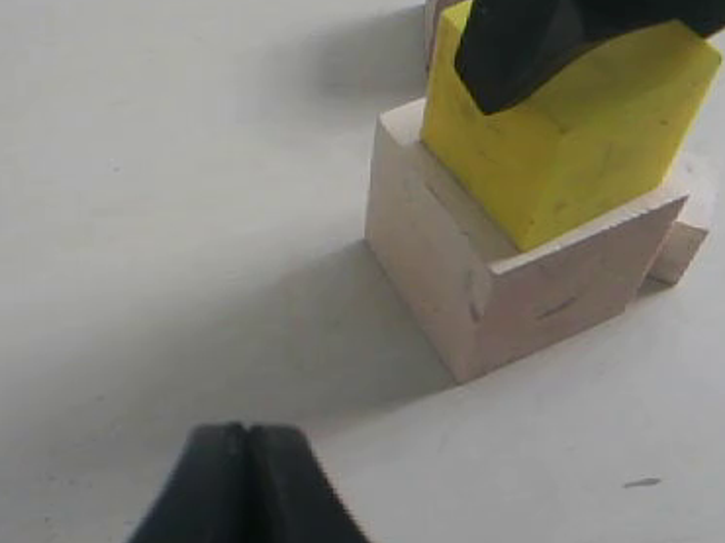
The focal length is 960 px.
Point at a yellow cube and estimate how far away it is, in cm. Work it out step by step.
Pixel: (594, 138)
Opposite edges: (425, 118), (681, 144)
Apparent size = √((681 - 425)² + (144 - 118)²) = 257 px
Actual size ≈ 8.2 cm
Distance = focal length · actual size / apparent size = 960 · 8.2 / 257 = 30.6 cm
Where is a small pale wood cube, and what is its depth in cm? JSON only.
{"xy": [490, 302], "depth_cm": 33.3}
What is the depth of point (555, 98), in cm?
27.8
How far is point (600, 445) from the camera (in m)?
0.365
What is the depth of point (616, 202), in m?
0.325
